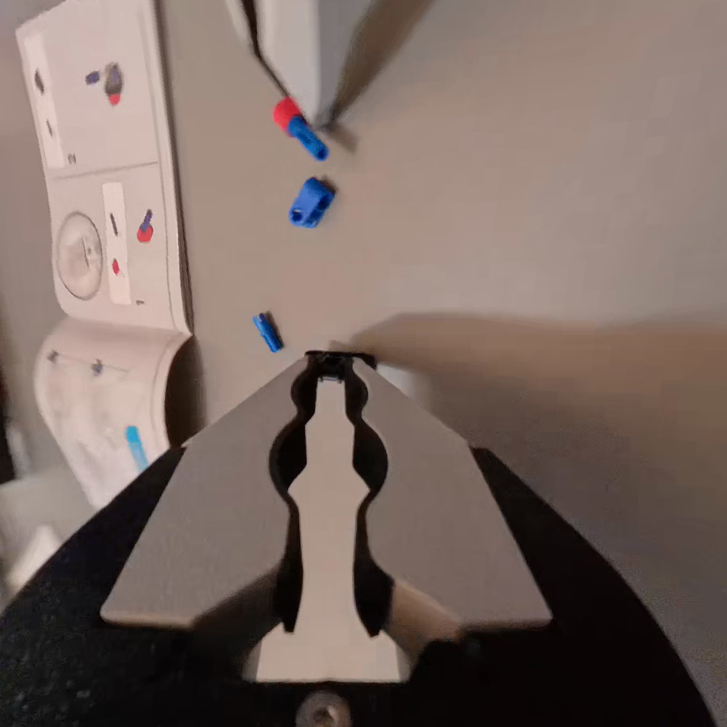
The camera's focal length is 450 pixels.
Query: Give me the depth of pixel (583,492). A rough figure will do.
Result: Roughly 13 cm.
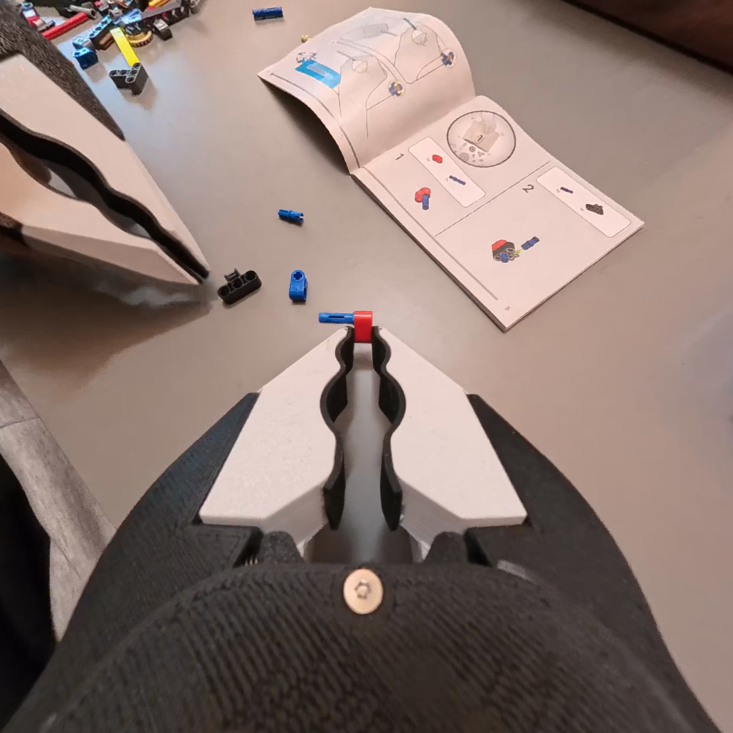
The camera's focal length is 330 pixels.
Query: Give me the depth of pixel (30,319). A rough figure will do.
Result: Roughly 18 cm.
